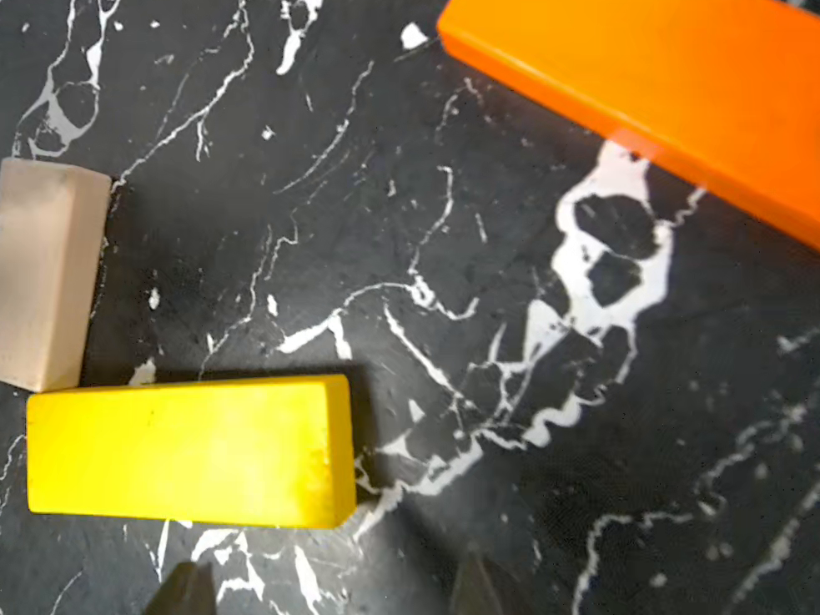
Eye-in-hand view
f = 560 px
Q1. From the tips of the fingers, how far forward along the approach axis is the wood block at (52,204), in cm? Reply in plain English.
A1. The along-axis distance from the fingertips to the wood block at (52,204) works out to 8.4 cm.

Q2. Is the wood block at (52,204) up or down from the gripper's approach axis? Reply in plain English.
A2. For pointing at the wood block at (52,204), the required vertical shift in the gripper frame is up.

